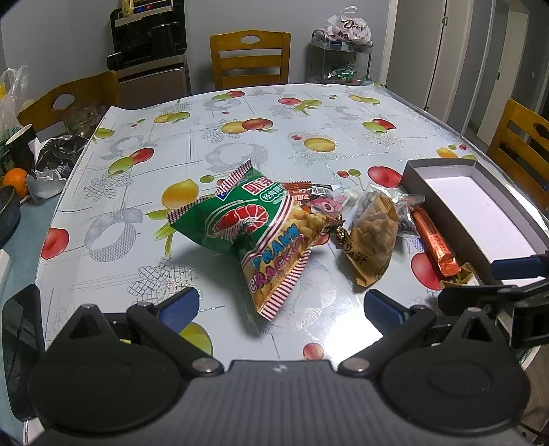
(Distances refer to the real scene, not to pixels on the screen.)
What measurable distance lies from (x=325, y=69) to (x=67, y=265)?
1585mm

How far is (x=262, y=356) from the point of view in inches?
7.51

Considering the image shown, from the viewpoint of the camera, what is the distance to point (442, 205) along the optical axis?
0.885 feet

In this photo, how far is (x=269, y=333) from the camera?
205 mm

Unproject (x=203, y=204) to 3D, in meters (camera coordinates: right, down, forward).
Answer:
(-0.065, -0.021, 0.213)

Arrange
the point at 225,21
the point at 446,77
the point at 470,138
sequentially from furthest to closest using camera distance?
1. the point at 470,138
2. the point at 446,77
3. the point at 225,21

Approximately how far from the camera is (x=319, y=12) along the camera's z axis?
1.092 meters

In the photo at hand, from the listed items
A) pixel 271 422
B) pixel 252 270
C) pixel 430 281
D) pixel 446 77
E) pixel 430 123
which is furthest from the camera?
pixel 446 77

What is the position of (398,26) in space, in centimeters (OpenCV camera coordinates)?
(124.3, -211.4, 181.0)

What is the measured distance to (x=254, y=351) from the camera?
0.634 feet

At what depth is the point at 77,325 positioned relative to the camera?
0.068 m

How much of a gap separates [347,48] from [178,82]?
2.985 feet

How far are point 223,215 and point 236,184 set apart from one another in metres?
0.032

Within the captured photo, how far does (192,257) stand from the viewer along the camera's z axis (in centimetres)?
25.7

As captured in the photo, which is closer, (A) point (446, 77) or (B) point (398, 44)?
(A) point (446, 77)

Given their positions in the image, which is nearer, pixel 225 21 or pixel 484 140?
pixel 225 21

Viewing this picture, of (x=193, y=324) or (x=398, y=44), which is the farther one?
(x=398, y=44)

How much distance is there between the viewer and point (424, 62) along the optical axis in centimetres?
178.8

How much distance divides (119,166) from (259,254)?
1.166ft

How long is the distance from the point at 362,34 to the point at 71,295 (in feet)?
5.188

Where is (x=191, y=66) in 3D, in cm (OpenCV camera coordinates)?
(-49.8, -92.6, 117.8)

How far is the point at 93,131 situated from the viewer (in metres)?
0.444

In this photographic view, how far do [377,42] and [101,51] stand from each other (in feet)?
5.686
